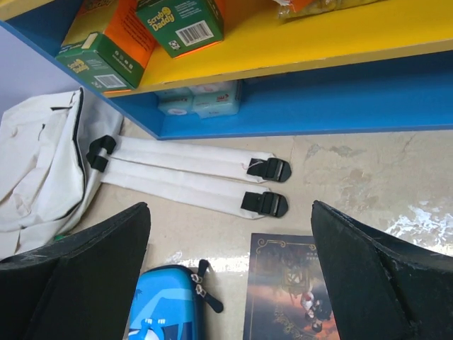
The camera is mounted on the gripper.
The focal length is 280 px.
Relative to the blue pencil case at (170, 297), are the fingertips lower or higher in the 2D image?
higher
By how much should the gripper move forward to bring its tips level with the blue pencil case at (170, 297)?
roughly 0.7 inches
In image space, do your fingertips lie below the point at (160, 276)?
no
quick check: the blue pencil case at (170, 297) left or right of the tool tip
left
